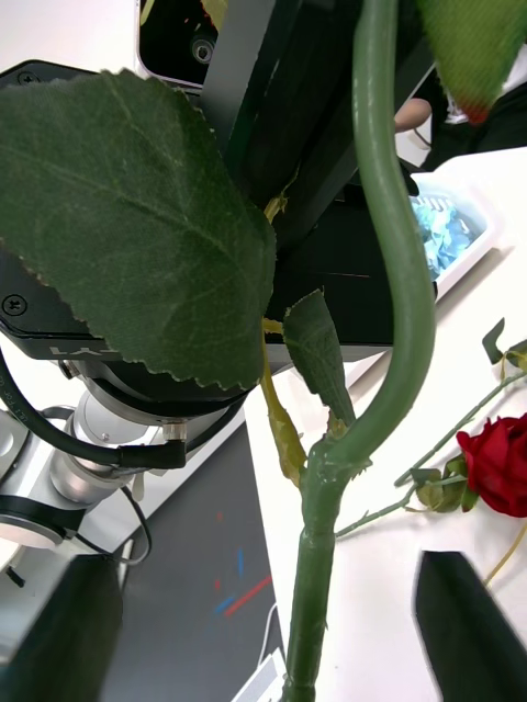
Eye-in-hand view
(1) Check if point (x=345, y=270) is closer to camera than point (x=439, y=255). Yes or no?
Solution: Yes.
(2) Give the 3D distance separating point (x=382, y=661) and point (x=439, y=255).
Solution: Around 20.1 in.
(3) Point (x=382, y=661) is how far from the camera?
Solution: Around 14.5 in.
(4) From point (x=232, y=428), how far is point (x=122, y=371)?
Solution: Around 107.5 in.
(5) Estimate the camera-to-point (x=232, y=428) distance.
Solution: Around 110.8 in.
